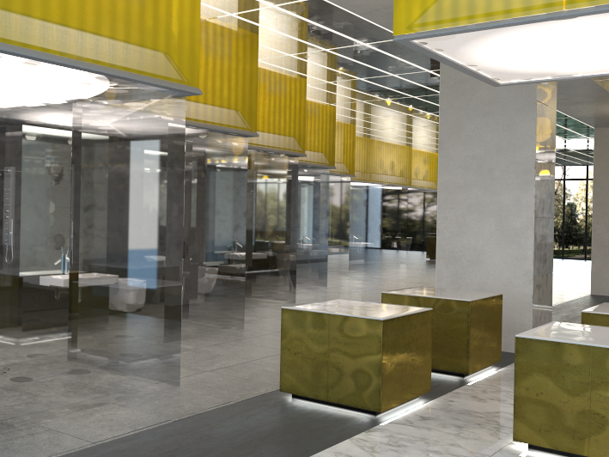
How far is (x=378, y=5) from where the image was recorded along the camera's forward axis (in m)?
11.2

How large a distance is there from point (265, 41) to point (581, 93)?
823 cm

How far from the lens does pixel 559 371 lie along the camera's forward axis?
7.98 metres

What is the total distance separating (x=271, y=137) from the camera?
18501mm

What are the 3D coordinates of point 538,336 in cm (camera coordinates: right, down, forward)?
(221, 106, 817)

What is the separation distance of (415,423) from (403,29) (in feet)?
14.1

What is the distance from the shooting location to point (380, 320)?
8.81 m

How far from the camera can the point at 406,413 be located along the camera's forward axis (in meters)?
9.28

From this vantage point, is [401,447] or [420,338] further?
[420,338]

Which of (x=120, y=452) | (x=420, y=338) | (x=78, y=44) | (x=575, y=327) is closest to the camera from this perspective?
(x=120, y=452)

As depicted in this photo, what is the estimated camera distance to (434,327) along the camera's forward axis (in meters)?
11.7

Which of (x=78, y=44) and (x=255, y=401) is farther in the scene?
(x=255, y=401)

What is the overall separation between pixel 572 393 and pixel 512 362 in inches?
216

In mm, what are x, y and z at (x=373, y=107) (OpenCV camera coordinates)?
(2137, -3963, 25432)

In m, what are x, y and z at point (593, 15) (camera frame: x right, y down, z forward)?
(2.50, -1.92, 7.49)

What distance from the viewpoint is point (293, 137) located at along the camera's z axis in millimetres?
19418

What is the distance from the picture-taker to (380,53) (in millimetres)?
17062

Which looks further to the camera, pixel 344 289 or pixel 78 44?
pixel 344 289

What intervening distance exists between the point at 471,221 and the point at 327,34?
4.47m

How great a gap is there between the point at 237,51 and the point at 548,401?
878 centimetres

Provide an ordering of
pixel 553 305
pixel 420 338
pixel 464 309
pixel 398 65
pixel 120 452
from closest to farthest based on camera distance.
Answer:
pixel 120 452, pixel 420 338, pixel 464 309, pixel 398 65, pixel 553 305

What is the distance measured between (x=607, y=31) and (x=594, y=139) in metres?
19.8

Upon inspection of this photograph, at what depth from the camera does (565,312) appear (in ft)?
69.8
